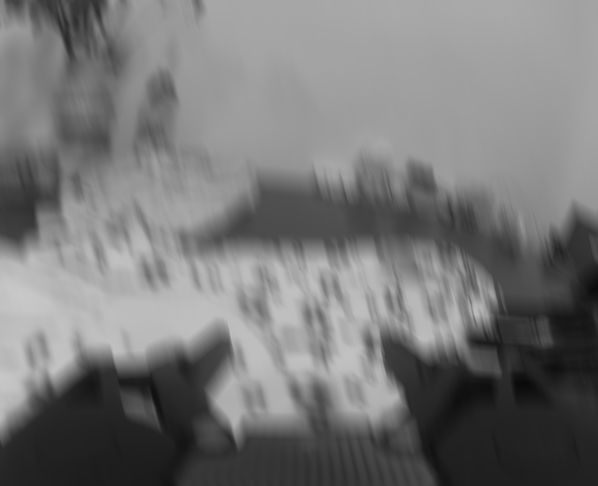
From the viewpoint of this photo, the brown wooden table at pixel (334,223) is 0.539 m away.
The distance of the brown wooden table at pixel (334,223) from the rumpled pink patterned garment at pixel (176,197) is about 0.257 m.
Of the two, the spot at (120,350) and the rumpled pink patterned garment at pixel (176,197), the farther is the rumpled pink patterned garment at pixel (176,197).
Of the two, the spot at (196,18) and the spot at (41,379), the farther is the spot at (196,18).
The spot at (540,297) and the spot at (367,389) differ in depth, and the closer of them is the spot at (367,389).
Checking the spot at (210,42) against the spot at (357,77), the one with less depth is the spot at (210,42).
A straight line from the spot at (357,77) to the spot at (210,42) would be 0.353 m long.
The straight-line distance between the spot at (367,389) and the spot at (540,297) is 0.446 m.
